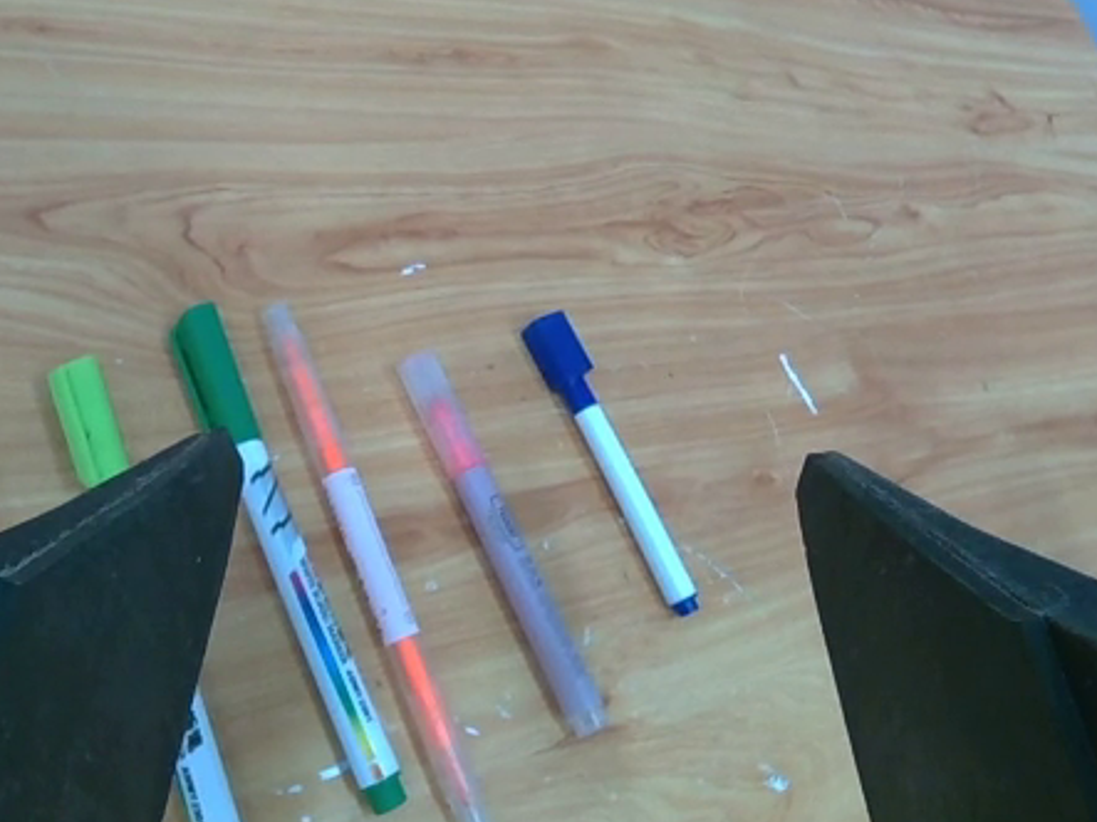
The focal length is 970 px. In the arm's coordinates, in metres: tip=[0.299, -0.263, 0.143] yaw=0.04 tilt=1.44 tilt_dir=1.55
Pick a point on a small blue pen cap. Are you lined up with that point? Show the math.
Small blue pen cap: at (550, 340)
Spot straight below the gripper: (312, 645)
Error right in the picture ≈ 0.062 m
Error up in the picture ≈ 0.105 m
Picture right, in the arm's axes = (cos(yaw), sin(yaw)) = (cos(0.04), sin(0.04)) = (0.999, 0.040)
Picture up, in the arm's axes = (-sin(yaw), cos(yaw)) = (-0.040, 0.999)
Move = error right * picture right + error up * picture up = 0.062 * (0.999, 0.040) + 0.105 * (-0.040, 0.999) = (0.058, 0.107) m
Goal = tip + move = (0.299, -0.263) + (0.058, 0.107) = (0.357, -0.156) m
Length of the move = sqrt(0.058^2 + 0.107^2) = 0.122 m
Lined up (within 0.02 m)? 0.122 >= 0.02, so no
